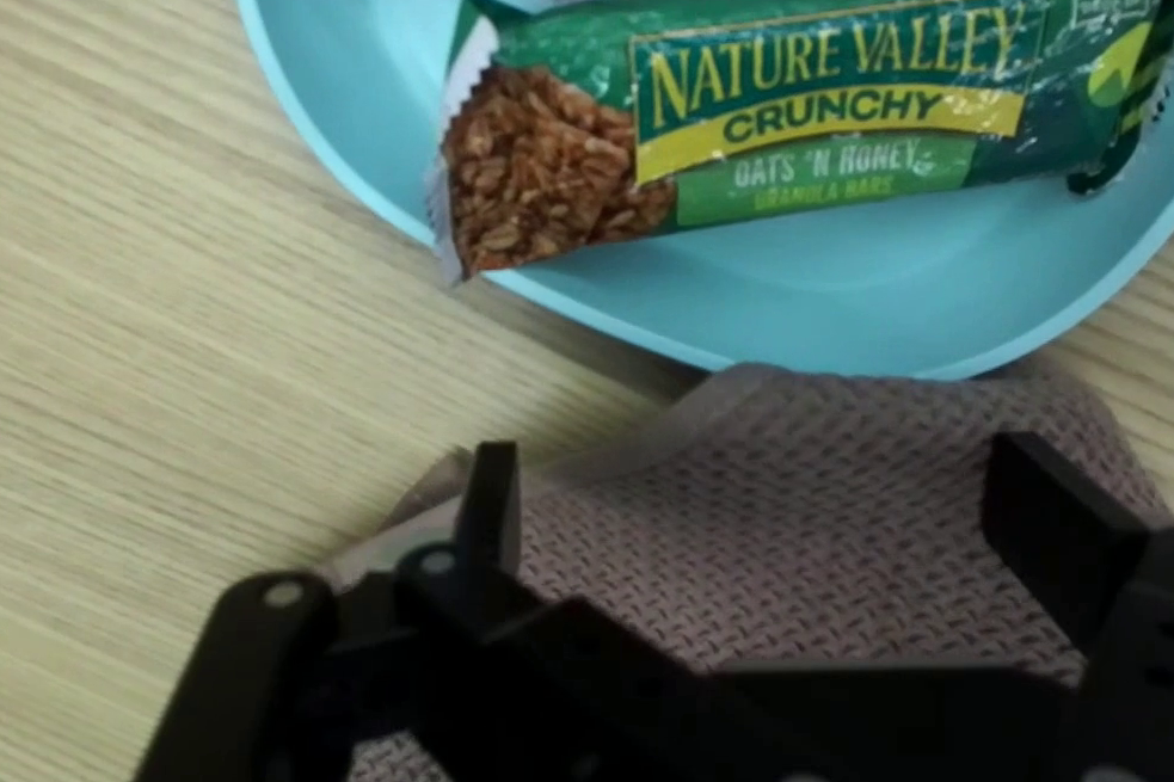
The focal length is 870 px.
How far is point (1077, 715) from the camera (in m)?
0.077
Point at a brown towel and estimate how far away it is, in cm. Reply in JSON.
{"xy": [764, 528], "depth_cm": 18.1}
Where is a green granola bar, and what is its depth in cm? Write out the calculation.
Pixel: (865, 77)
Edge pixels: (442, 140), (1164, 61)
Size in pixels = √((1164 - 442)² + (140 - 61)²) = 726 px
Real size ≈ 12.3 cm
Depth = focal length · real size / size in pixels = 870 · 12.3 / 726 = 14.7 cm
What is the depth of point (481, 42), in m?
0.132
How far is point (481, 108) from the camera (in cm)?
14.2
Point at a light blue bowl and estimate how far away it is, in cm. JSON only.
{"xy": [923, 285], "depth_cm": 18.7}
